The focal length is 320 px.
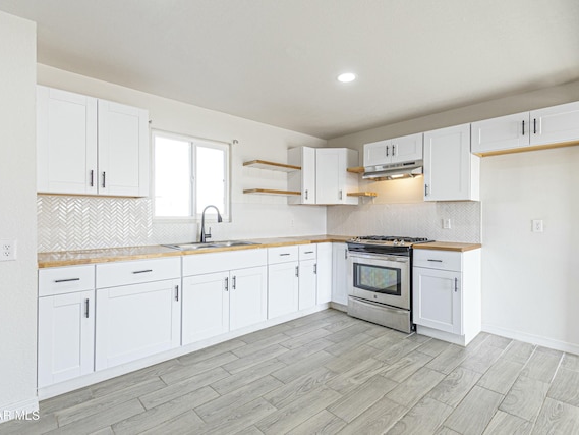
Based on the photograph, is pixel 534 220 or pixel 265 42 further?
pixel 534 220

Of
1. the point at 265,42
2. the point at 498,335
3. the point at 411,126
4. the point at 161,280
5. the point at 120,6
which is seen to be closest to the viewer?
the point at 120,6

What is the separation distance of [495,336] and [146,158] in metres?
3.81

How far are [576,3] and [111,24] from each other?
274 centimetres

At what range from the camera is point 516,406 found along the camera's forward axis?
204 centimetres

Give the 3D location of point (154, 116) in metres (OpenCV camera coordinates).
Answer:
(-1.35, -1.01, 3.20)

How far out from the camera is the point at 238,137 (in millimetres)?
3908

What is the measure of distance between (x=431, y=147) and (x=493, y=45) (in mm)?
1325

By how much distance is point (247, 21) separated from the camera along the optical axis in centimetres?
197

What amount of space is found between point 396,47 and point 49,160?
2631 millimetres

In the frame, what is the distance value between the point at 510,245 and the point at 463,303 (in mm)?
803

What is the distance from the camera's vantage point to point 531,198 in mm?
3022

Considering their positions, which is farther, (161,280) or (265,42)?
(161,280)

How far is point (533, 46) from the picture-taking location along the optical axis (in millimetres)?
2191

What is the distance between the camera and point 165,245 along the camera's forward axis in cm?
322

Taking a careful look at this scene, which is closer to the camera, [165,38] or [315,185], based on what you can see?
[165,38]

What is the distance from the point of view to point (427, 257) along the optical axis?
3200 mm

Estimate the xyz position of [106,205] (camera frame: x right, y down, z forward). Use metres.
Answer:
(-1.65, -0.11, 2.89)

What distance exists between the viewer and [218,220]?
3.52m

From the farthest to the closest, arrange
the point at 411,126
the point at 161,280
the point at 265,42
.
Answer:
the point at 411,126
the point at 161,280
the point at 265,42

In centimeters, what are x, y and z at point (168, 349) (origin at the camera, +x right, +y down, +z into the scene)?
(-101, 111, 267)

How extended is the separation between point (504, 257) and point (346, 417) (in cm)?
237

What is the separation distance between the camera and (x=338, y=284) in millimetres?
4061
